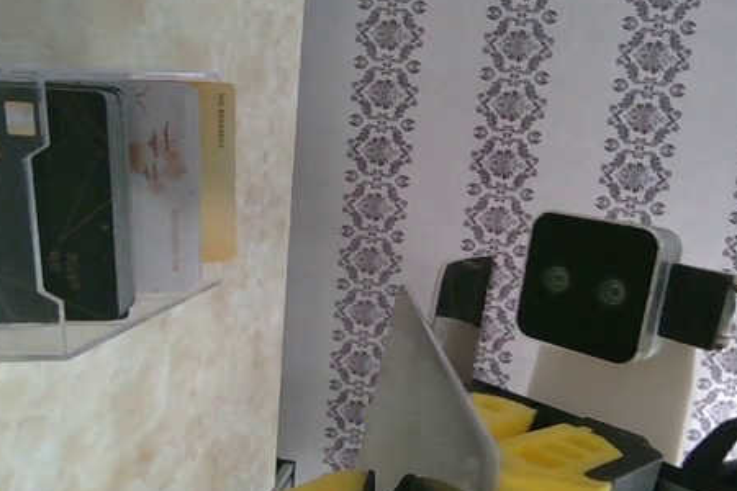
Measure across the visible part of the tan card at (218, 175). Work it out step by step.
True span ≈ 8.2 cm
Opposite edges: (213, 83), (223, 259)
Span in the image = sqrt((223 - 213)^2 + (259 - 83)^2) = 176 px
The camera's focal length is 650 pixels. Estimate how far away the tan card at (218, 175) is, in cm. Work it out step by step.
Depth = focal length * true span / span in the image = 650 * 8.2 / 176 = 30.3 cm
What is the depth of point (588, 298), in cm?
19.9
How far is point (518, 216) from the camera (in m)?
0.679
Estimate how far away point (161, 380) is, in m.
0.410
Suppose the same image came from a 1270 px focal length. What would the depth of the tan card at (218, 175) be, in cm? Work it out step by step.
Depth = focal length * true span / span in the image = 1270 * 8.2 / 176 = 59.2 cm
